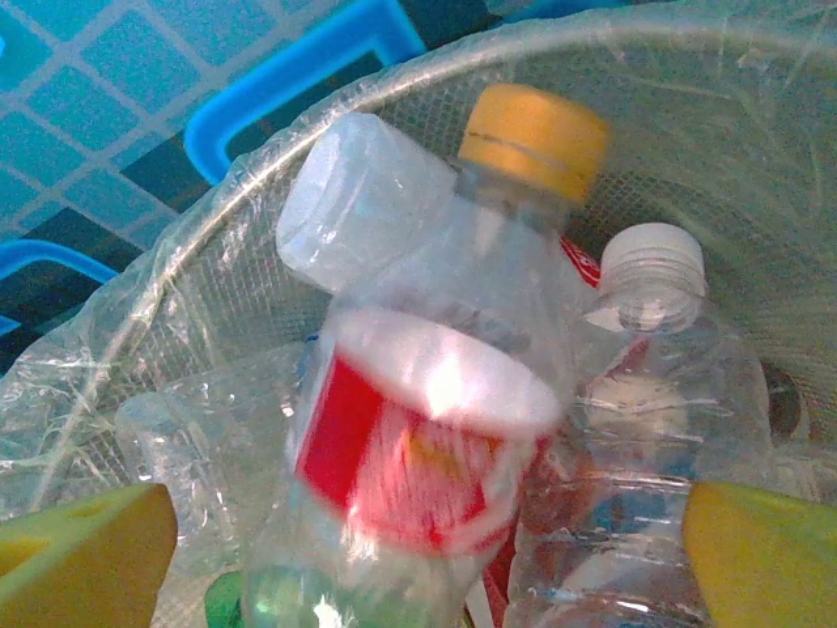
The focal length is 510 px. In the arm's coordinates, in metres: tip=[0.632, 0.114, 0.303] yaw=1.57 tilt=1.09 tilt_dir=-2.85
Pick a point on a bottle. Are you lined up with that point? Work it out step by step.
Bottle: pixel (440, 376)
Spot straight below the gripper: (448, 517)
Offset right in the picture ~ 0.003 m
Offset up in the picture ~ 0.026 m
Picture right, in the arm's axes = (cos(yaw), sin(yaw)) = (cos(1.57), sin(1.57)) = (0.001, 1.000)
Picture up, in the arm's axes = (-sin(yaw), cos(yaw)) = (-1.000, 0.001)
Move = offset right * picture right + offset up * picture up = 0.003 * (0.001, 1.000) + 0.026 * (-1.000, 0.001) = (-0.026, 0.003) m
Target = tip + move = (0.632, 0.114) + (-0.026, 0.003) = (0.606, 0.117) m
Length of the move = sqrt((-0.026)**2 + 0.003**2) = 0.026 m
Lined up (within 0.02 m)? 0.026 >= 0.02, so no
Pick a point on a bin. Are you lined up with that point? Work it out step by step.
Bin: pixel (716, 92)
Spot straight below the gripper: (448, 517)
Offset right in the picture ~ 0.070 m
Offset up in the picture ~ 0.080 m
Picture right, in the arm's axes = (cos(yaw), sin(yaw)) = (cos(1.57), sin(1.57)) = (0.001, 1.000)
Picture up, in the arm's axes = (-sin(yaw), cos(yaw)) = (-1.000, 0.001)
Move = offset right * picture right + offset up * picture up = 0.070 * (0.001, 1.000) + 0.080 * (-1.000, 0.001) = (-0.080, 0.070) m
Target = tip + move = (0.632, 0.114) + (-0.080, 0.070) = (0.552, 0.184) m
Length of the move = sqrt((-0.080)**2 + 0.070**2) = 0.106 m
Lined up (within 0.02 m)? 0.106 >= 0.02, so no
